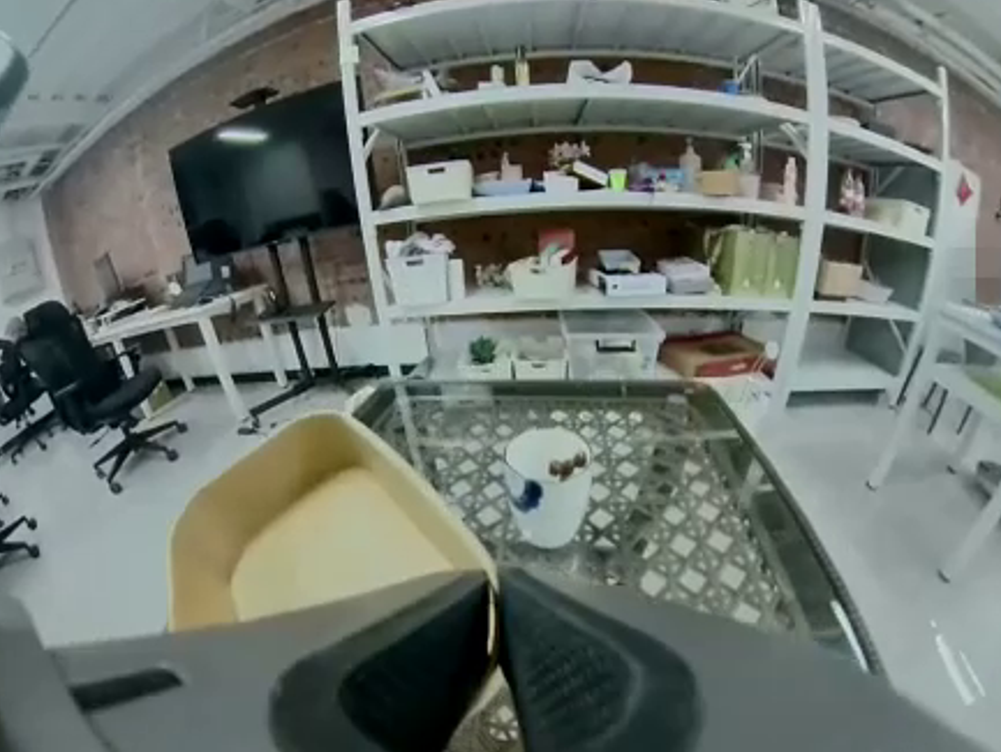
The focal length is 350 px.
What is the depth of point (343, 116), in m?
1.296
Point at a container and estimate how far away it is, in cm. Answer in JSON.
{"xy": [611, 345], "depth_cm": 138.7}
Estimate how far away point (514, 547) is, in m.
0.335
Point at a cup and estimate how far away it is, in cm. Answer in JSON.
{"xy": [544, 489], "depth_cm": 26.6}
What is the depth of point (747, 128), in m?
1.251
